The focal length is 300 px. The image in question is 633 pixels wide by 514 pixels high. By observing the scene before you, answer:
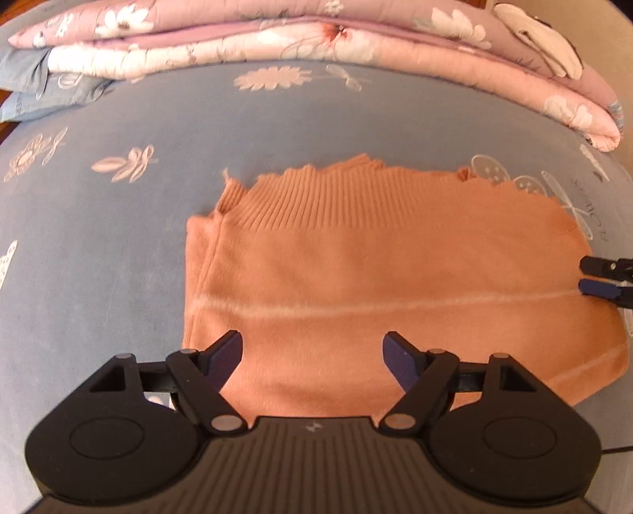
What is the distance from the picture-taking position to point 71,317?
227mm

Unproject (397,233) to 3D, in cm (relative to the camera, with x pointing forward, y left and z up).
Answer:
(25.2, -7.4, 2.9)

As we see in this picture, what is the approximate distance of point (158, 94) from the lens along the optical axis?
18.01 inches

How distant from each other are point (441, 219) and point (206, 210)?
241 mm

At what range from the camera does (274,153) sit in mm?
348

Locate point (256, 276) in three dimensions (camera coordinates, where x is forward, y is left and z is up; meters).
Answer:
(0.229, 0.044, -0.008)

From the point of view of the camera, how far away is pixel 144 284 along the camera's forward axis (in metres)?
0.25

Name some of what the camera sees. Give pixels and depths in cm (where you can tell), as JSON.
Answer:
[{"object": "folded pink floral quilt", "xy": [317, 44], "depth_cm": 48.4}, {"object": "blue pillow", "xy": [36, 87]}, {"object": "blue flower-printed bedsheet", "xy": [99, 245], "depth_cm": 27.3}, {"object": "orange knit sweater", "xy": [388, 269], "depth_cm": 23.1}]

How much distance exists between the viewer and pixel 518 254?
24.7 centimetres

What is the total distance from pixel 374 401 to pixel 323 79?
52.7 centimetres

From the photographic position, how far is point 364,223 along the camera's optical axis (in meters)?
0.26

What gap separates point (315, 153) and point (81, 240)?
1.024 ft

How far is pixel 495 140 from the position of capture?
40.4cm

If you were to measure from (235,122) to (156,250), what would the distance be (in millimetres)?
230

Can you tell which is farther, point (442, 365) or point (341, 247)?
point (341, 247)

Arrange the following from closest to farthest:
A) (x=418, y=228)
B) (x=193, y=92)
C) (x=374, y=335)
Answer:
(x=374, y=335) → (x=418, y=228) → (x=193, y=92)

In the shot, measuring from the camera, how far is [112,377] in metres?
0.07

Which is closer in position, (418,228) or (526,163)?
(418,228)
